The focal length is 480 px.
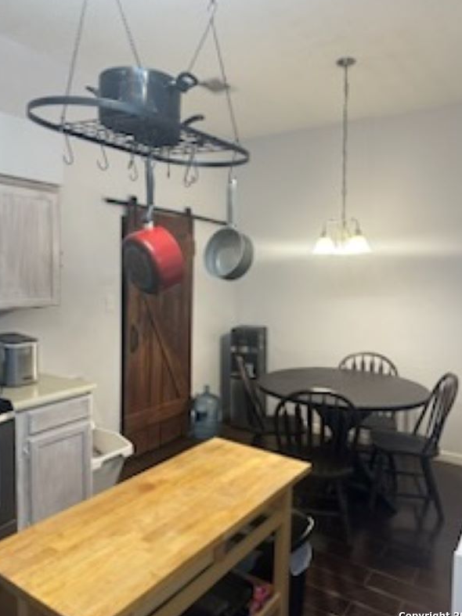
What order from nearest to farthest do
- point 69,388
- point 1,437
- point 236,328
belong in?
point 1,437
point 69,388
point 236,328

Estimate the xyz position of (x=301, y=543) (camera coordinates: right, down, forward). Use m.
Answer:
(0.27, 0.90, 1.83)

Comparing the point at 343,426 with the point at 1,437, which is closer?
the point at 1,437

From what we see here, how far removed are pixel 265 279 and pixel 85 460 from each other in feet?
8.89

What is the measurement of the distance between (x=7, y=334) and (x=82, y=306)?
0.70 metres

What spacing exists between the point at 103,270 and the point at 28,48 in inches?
59.7

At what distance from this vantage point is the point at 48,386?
2690mm

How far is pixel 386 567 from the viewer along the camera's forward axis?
2.52 metres

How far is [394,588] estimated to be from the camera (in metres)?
2.34

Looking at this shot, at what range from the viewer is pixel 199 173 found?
4629mm

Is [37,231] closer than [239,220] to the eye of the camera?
Yes

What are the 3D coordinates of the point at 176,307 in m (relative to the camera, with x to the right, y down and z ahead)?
(-0.49, -0.01, 4.31)

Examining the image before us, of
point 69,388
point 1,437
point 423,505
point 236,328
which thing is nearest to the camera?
point 1,437

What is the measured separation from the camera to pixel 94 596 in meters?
1.05

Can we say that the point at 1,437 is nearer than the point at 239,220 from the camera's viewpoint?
Yes

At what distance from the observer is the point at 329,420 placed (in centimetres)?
290

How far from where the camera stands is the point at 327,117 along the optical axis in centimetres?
412

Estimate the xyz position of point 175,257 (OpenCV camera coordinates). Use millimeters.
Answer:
(-173, -160, 1493)

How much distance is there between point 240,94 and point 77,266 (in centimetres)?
180

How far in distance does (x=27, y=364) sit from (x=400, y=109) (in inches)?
135

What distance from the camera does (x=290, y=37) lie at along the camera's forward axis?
2750 millimetres

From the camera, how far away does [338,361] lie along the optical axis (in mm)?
4453

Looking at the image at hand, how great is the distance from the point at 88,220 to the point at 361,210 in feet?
7.70
